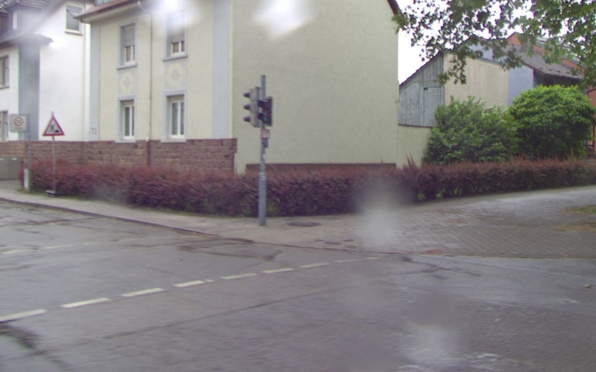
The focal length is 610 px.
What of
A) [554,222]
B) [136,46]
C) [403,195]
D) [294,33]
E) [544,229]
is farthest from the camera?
[136,46]

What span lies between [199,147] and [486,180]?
9609mm

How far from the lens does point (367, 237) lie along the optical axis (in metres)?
11.8

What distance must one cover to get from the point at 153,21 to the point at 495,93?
20196 millimetres

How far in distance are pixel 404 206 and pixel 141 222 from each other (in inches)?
271

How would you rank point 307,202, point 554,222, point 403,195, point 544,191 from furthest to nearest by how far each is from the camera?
point 544,191 → point 403,195 → point 307,202 → point 554,222

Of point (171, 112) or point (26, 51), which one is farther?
point (26, 51)

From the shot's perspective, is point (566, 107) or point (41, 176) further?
point (566, 107)

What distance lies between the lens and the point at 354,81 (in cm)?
2497

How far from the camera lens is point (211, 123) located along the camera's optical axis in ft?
68.8

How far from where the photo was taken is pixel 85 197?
798 inches

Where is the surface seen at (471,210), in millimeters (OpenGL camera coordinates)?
(4285, -570, -15621)

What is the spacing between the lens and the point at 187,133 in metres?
21.8

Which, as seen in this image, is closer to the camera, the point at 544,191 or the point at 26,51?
the point at 544,191

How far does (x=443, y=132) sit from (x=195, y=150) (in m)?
13.3

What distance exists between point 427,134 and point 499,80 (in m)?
8.36

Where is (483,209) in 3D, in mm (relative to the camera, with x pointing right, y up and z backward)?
(4656, -550, -15934)

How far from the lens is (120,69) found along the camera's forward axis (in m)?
24.7

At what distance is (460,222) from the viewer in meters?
13.4

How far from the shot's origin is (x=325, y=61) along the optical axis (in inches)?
928

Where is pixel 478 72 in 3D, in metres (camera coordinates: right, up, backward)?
(9.61, 5.83, -33.16)

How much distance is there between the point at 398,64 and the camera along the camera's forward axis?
27.4 meters

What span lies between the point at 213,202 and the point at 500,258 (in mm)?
7880
